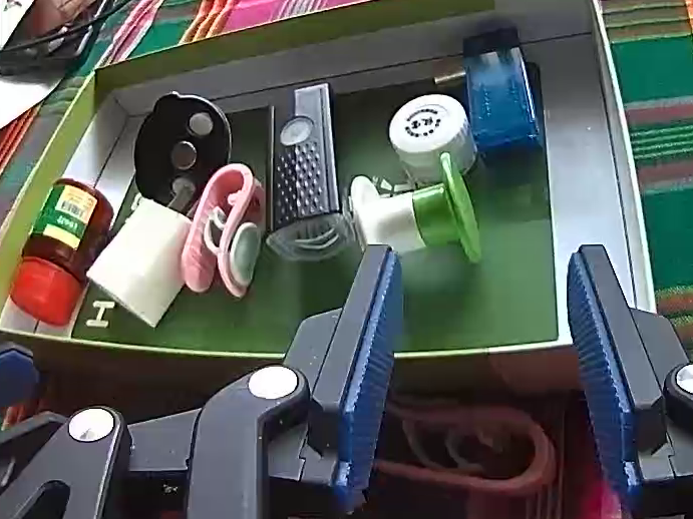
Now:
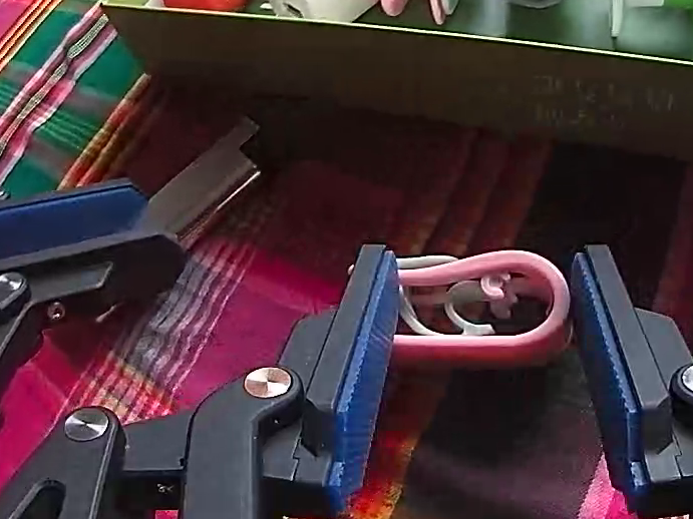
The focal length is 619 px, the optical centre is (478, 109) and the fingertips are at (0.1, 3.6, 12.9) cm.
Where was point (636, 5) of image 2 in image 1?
[404, 251]
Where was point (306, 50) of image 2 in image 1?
[131, 365]
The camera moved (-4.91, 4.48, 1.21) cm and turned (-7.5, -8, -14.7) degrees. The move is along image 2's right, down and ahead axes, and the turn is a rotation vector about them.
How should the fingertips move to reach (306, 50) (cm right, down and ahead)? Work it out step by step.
Match in image 1: (131, 365)
Lens distortion: too large to triangulate
Depth by eye ≈ 16.2 cm
Right of the camera = (x − centre x) × depth / focal length = (306 − 478) × 16.2 / 619 = -4.5 cm
Down from the camera = (y − centre y) × depth / focal length = (50 − 109) × 16.2 / 619 = -1.5 cm
From the fingertips = (right, down, depth) − fingertips = (-4.5, -1.5, 16.2) − (0.1, 3.6, 12.9) = (-4.6, -5.1, 3.3) cm
If I closed now, would that point be between the fingertips? no
